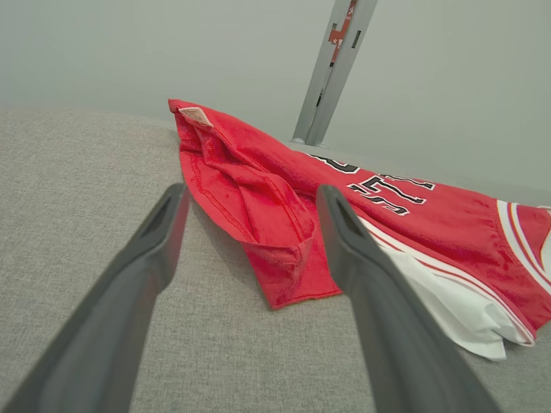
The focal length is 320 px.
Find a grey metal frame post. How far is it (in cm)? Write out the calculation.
Location: (325, 88)
Endpoints: (323, 38), (357, 50)
Apparent size = sqrt((357 - 323)**2 + (50 - 38)**2) = 36 px
Actual size ~ 7.7 cm
Distance from the camera = focal length * actual size / apparent size = 320 * 7.7 / 36 = 68.4 cm
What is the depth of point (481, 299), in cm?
22.0
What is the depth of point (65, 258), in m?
0.218
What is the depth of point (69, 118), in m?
0.389
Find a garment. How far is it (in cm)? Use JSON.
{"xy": [474, 245], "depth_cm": 27.6}
